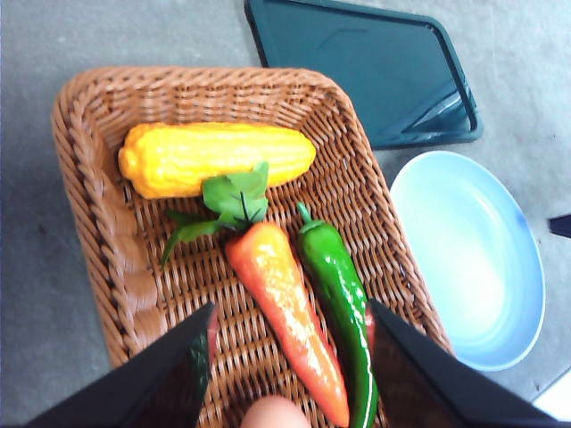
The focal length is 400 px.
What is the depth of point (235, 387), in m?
0.26
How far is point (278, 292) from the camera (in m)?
0.25
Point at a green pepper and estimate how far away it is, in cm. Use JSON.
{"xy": [327, 262], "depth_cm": 27.5}
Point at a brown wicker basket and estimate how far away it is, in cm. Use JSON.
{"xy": [123, 229], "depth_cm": 21.8}
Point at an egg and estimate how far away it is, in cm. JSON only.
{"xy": [272, 410], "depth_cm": 23.4}
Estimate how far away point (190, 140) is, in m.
0.23
